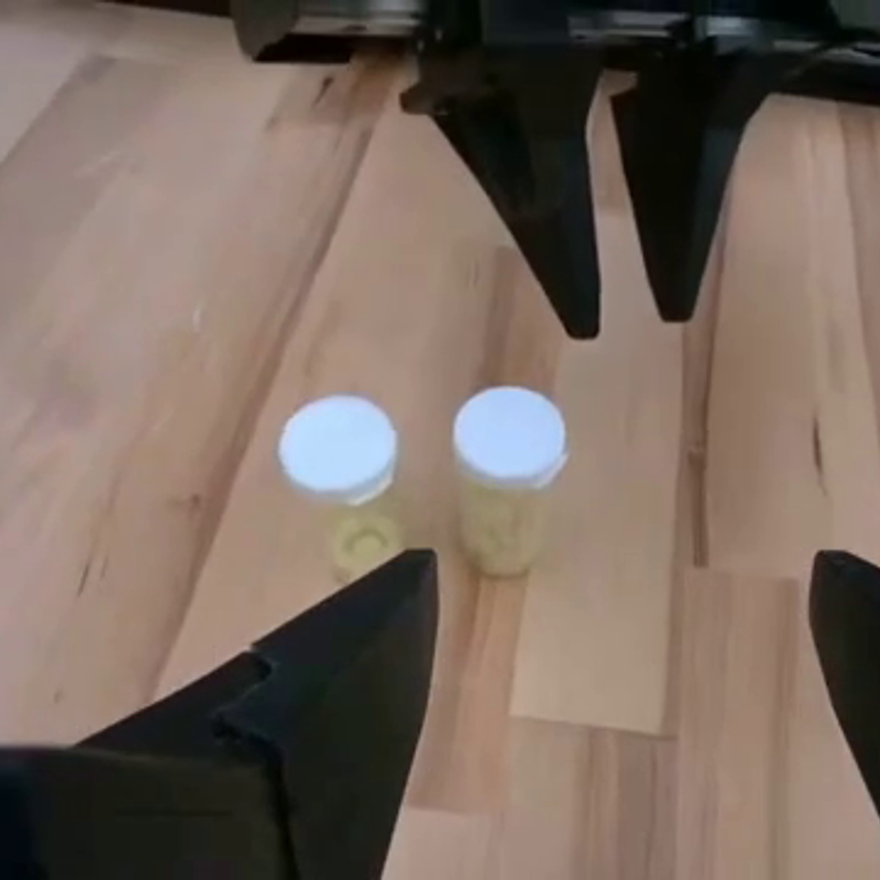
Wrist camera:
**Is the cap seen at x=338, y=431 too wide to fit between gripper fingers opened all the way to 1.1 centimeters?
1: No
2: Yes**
2

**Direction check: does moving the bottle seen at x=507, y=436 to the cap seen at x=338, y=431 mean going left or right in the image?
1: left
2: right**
1

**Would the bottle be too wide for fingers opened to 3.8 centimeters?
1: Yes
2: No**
2

